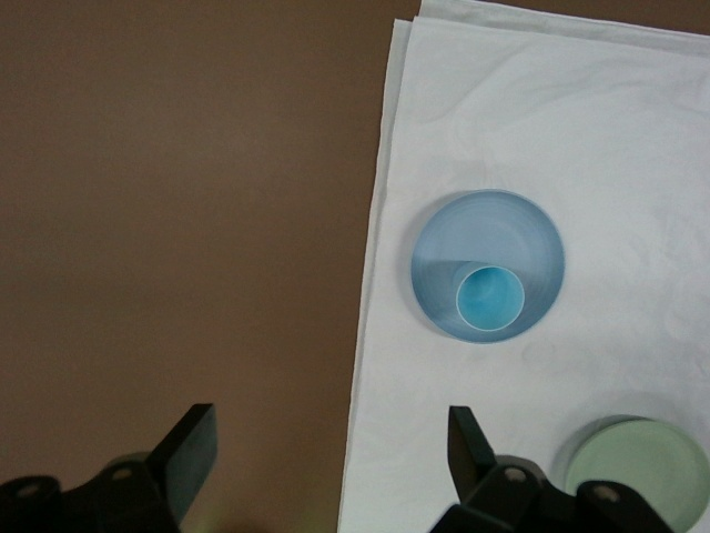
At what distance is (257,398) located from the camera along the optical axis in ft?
1.993

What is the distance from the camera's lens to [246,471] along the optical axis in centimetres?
62.6

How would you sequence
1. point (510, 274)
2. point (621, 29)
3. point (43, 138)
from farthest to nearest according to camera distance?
1. point (43, 138)
2. point (621, 29)
3. point (510, 274)

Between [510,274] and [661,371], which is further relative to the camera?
[661,371]

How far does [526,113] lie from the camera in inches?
21.08

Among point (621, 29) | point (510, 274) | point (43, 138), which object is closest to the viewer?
point (510, 274)

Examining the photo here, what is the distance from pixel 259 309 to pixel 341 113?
27.9 centimetres

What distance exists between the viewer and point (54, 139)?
0.555 meters

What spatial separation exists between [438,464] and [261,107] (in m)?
0.546

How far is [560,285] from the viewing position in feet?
1.817

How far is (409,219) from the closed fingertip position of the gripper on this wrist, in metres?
0.423

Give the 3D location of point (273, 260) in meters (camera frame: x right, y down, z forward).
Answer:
(-0.113, -0.015, 0.575)

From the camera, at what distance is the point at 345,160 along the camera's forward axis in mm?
552

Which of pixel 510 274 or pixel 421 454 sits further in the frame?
pixel 421 454

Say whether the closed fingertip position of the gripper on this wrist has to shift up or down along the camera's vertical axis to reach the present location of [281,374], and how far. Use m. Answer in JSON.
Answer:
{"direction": "down", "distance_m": 0.082}

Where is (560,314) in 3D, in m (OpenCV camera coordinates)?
(0.273, 0.059, 0.577)

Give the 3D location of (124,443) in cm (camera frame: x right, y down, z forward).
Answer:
(-34.1, 25.2, 62.3)

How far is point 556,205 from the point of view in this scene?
55.3 cm

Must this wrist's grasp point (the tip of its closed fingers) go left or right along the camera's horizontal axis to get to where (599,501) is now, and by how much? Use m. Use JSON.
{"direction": "right", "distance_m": 0.065}

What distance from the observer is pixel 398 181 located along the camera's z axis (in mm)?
552

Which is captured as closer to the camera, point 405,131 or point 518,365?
point 405,131

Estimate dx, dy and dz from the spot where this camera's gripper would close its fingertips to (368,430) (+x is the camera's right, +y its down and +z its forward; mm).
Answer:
(25, 163, 444)

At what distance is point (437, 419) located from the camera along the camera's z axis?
1.981 feet

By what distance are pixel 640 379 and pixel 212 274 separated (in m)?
0.606

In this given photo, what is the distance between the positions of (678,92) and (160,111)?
2.136ft

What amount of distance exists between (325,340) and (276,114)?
0.993 ft

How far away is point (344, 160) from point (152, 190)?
256mm
